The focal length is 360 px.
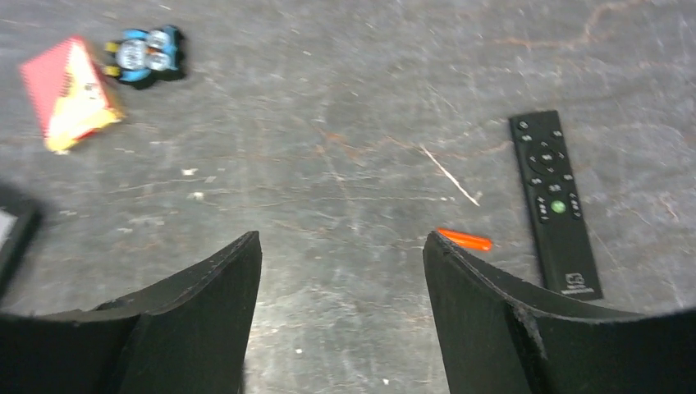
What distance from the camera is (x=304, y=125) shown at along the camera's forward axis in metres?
0.32

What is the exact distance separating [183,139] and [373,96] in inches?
7.06

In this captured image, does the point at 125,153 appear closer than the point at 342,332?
No

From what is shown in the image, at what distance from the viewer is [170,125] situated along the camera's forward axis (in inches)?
13.07

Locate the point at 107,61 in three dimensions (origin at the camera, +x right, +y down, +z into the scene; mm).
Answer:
(-237, -136, 349)

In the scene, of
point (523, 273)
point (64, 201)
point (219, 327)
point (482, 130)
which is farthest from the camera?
point (64, 201)

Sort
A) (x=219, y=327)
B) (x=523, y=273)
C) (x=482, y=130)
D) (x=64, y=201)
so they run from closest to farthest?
(x=219, y=327)
(x=523, y=273)
(x=482, y=130)
(x=64, y=201)

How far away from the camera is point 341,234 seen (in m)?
0.30

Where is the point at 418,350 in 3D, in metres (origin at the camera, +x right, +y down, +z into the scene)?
(0.057, 0.119, 0.275)

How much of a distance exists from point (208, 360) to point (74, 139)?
326 mm

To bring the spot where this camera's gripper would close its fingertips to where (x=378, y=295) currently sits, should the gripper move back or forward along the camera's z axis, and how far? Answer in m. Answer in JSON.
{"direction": "forward", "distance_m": 0.136}

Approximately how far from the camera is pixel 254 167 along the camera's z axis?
31.6cm

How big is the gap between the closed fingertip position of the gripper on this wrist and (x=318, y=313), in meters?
0.16

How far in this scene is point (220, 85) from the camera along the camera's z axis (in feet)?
1.10

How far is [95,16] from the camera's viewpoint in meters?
0.36

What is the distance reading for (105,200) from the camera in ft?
1.07

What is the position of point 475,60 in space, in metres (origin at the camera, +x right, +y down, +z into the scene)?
(0.115, -0.123, 0.314)

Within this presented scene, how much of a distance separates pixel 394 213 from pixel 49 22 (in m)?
0.41

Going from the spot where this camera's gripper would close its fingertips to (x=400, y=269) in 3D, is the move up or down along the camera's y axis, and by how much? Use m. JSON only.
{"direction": "down", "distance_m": 0.041}

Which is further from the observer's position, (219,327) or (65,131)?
(65,131)

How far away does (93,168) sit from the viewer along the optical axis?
1.089ft

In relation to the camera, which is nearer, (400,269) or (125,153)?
(400,269)

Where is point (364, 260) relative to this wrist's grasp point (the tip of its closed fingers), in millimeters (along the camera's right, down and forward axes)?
(16, 34, 142)

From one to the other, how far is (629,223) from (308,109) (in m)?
0.28

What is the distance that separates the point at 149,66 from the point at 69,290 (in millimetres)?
215

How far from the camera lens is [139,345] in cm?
6.1

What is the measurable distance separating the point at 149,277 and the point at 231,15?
259mm
